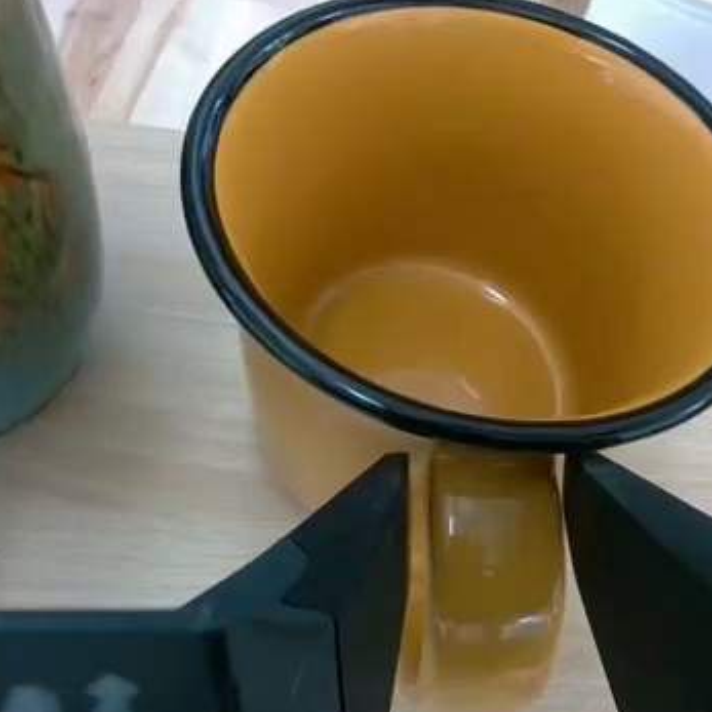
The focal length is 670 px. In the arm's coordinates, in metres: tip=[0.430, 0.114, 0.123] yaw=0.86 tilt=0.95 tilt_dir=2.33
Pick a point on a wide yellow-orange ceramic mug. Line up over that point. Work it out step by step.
Wide yellow-orange ceramic mug: at (483, 210)
Spot straight below the gripper: (484, 480)
Gap right in the picture ~ 0.011 m
Gap up in the picture ~ 0.094 m
Picture right, in the arm's axes = (cos(yaw), sin(yaw)) = (cos(0.86), sin(0.86)) = (0.652, 0.758)
Picture up, in the arm's axes = (-sin(yaw), cos(yaw)) = (-0.758, 0.652)
Move = gap right * picture right + gap up * picture up = 0.011 * (0.652, 0.758) + 0.094 * (-0.758, 0.652) = (-0.064, 0.070) m
New position = tip + move = (0.430, 0.114) + (-0.064, 0.070) = (0.366, 0.184) m
Length of the move = sqrt((-0.064)**2 + 0.070**2) = 0.095 m
Lined up to begin with (within 0.02 m)? 0.095 >= 0.02, so no
